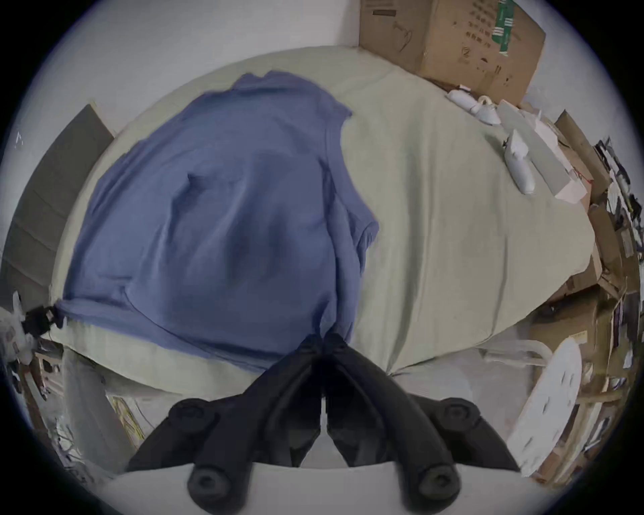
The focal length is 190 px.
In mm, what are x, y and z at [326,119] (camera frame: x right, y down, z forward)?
(6, -184, 210)

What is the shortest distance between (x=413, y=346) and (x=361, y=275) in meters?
0.069

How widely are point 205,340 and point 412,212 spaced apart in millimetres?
209

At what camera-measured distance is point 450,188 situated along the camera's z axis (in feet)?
0.544

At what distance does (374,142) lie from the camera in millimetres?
194

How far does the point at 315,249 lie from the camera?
0.481 feet

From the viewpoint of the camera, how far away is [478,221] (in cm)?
15.1

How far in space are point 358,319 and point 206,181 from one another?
0.202 metres

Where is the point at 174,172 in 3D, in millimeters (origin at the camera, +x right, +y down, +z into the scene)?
(-187, -109, 179)

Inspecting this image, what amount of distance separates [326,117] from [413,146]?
120mm

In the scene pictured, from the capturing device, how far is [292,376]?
0.067m

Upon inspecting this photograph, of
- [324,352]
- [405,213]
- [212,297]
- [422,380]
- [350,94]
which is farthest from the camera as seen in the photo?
[350,94]

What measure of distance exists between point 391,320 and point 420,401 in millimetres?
81

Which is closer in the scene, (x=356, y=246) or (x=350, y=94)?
(x=356, y=246)

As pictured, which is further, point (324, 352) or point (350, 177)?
point (350, 177)

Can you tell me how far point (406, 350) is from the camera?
4.83 inches

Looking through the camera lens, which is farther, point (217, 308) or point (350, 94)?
point (350, 94)

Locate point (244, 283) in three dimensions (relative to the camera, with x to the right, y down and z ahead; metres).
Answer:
(-0.061, 0.020, 0.141)

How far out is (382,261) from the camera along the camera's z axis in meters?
0.144

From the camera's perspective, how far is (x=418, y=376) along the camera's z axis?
0.378 ft

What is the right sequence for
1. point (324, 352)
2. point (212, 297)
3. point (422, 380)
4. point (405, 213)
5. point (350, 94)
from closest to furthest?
point (324, 352), point (422, 380), point (212, 297), point (405, 213), point (350, 94)

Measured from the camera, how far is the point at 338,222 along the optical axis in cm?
15.3

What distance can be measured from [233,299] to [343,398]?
0.107 meters
